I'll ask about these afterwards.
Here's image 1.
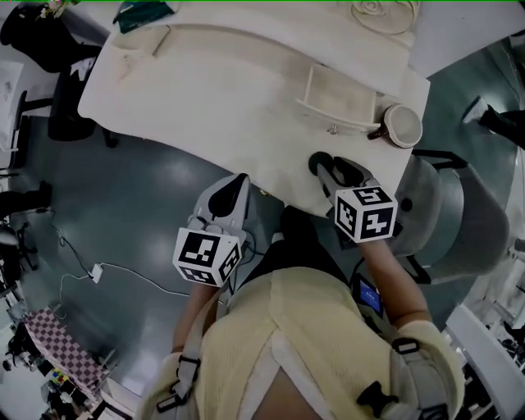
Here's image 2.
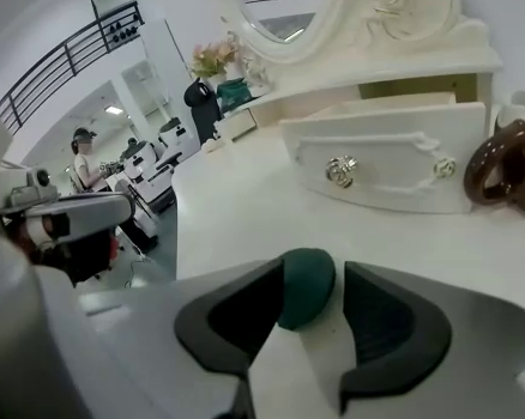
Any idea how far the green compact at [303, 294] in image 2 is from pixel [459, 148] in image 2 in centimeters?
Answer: About 12.5 cm.
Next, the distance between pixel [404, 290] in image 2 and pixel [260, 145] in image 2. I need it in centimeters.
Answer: About 39.8 cm.
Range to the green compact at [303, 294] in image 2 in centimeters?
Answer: About 10.7 cm.
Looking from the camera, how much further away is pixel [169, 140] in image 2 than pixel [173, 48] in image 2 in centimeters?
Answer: About 136.9 cm.
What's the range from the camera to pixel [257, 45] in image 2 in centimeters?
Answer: About 40.1 cm.
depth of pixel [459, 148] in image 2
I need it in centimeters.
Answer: About 5.6 cm.
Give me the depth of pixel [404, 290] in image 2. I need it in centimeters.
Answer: About 6.4 cm.
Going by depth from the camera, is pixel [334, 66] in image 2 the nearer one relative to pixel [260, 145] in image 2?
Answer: Yep.
